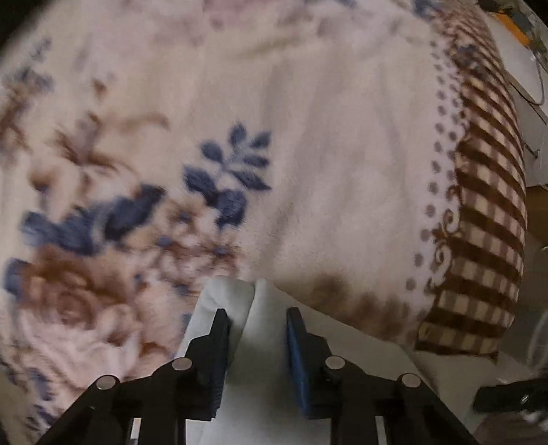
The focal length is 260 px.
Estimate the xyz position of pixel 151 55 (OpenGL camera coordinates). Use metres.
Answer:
(-0.086, 0.129, -0.142)

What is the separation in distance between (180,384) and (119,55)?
21.9 cm

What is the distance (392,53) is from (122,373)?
0.354 m

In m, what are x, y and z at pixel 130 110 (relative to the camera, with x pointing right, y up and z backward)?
(-0.100, 0.084, -0.148)

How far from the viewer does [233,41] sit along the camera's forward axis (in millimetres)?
148

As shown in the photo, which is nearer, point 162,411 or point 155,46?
point 162,411

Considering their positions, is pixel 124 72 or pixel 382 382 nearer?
pixel 382 382

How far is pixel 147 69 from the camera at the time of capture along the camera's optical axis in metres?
0.144

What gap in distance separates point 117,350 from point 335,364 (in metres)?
0.177

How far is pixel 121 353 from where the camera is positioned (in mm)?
155

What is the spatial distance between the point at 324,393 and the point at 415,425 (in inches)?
1.25

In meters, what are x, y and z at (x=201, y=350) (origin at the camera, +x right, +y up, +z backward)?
(-0.027, -0.048, -0.083)

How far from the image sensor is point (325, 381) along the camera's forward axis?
0.069m

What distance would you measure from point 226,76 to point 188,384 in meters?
0.174

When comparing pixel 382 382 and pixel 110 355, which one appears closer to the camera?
pixel 382 382

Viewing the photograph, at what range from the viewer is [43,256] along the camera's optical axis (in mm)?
151

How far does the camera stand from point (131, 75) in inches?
5.63

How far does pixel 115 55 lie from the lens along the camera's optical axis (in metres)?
0.138

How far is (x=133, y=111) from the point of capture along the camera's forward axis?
148mm

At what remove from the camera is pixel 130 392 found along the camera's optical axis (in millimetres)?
55
